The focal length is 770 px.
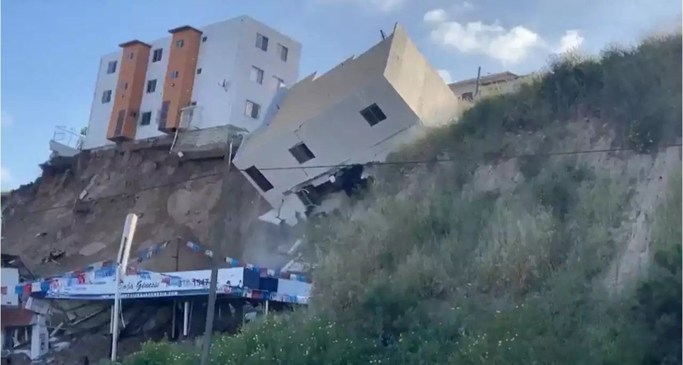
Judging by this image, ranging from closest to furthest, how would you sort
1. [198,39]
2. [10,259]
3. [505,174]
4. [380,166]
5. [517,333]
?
[517,333], [505,174], [380,166], [10,259], [198,39]

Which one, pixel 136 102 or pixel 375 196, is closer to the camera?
pixel 375 196

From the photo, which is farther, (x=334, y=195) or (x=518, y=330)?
(x=334, y=195)

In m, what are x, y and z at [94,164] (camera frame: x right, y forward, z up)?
(-12.70, 39.81, 0.95)

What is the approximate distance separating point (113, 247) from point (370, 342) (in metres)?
20.2

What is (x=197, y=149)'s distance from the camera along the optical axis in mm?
35500

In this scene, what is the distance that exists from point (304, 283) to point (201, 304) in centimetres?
423

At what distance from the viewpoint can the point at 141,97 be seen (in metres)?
40.5

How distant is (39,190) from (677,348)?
3676 centimetres

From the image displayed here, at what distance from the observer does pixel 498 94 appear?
23953mm

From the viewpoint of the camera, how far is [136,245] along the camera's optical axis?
3122 centimetres

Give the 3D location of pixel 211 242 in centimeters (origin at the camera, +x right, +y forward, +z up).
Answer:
(-510, 3022, -235)

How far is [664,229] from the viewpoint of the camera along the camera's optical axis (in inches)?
600

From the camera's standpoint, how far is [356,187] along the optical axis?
25.7m

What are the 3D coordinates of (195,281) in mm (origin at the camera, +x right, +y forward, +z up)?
(-4110, 21703, -2777)

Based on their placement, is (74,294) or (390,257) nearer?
(390,257)

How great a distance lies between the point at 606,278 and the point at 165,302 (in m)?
14.9

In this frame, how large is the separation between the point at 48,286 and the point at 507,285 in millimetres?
15396

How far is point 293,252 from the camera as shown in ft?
83.8

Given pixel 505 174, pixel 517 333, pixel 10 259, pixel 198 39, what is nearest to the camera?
pixel 517 333

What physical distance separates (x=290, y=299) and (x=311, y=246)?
235cm

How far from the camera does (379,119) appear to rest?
25312mm

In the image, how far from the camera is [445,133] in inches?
934
